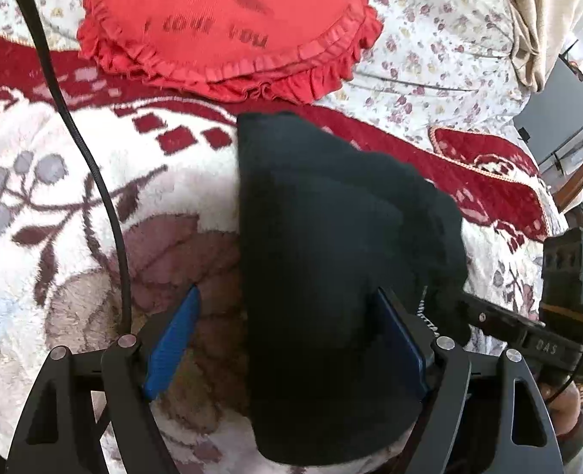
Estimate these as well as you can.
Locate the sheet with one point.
column 429, row 28

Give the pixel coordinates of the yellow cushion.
This image doesn't seem to have a yellow cushion in it.

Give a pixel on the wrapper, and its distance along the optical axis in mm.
There isn't a wrapper in this view.

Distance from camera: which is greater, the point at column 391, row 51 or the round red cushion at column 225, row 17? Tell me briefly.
It's the point at column 391, row 51.

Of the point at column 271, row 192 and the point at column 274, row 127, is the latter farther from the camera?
Yes.

